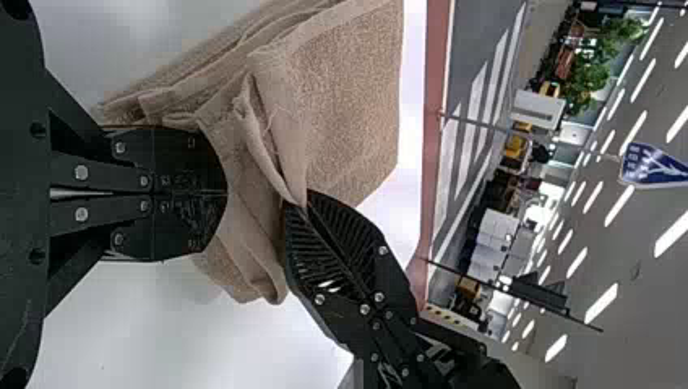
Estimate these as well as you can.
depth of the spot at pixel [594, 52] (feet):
33.6
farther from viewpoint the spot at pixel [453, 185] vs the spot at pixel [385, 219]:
spot at pixel [453, 185]
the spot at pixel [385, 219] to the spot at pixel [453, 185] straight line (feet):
16.1
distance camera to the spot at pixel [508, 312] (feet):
30.3
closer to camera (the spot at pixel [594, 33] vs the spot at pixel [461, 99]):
spot at pixel [461, 99]
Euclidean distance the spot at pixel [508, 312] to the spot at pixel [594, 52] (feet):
26.1
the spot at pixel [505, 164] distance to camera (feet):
27.7
